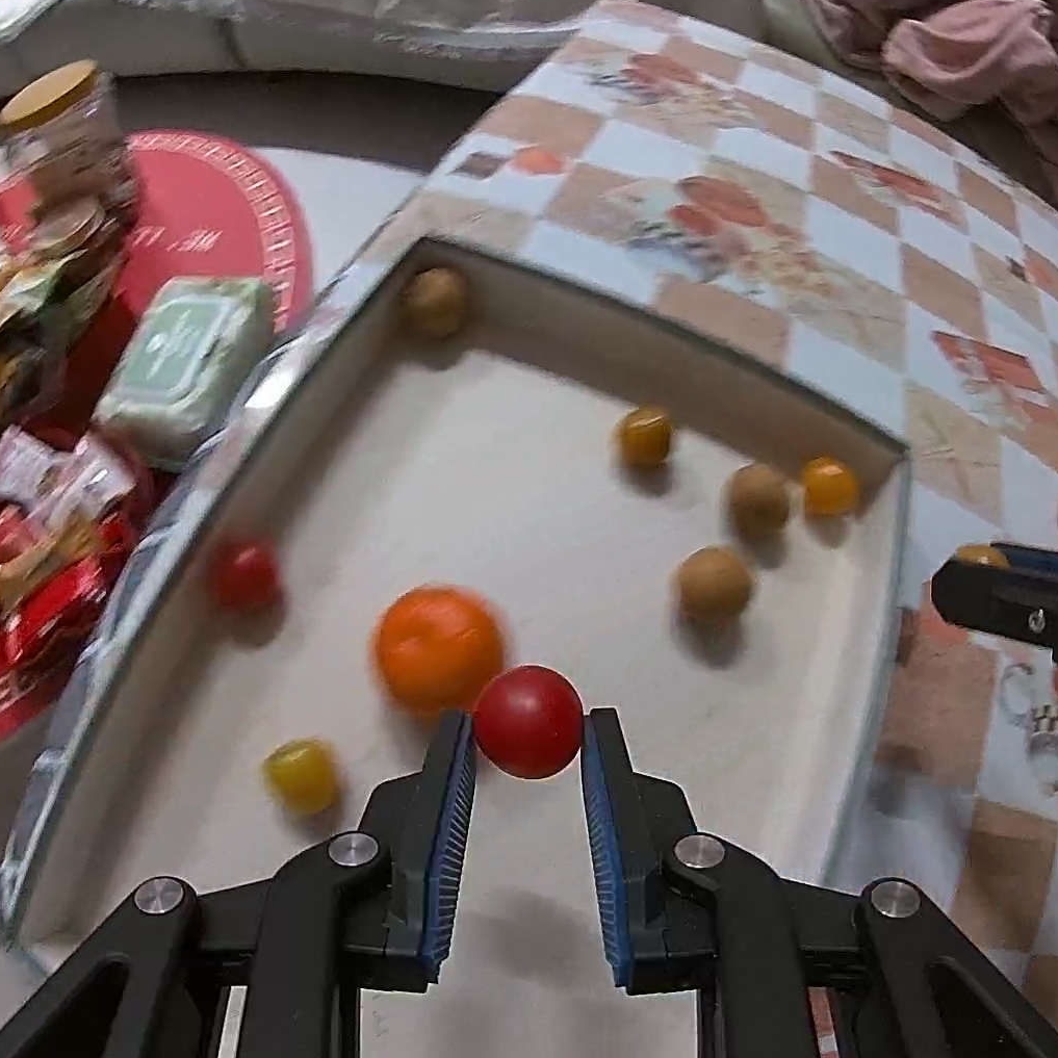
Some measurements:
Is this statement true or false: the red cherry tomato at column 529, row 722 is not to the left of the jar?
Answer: true
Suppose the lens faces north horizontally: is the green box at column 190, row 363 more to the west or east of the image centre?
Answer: west
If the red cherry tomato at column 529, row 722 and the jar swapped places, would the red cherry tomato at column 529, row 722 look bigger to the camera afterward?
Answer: no
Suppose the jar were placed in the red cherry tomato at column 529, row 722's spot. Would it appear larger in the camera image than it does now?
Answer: yes
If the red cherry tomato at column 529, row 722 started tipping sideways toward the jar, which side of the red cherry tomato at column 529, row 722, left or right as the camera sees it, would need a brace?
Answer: left
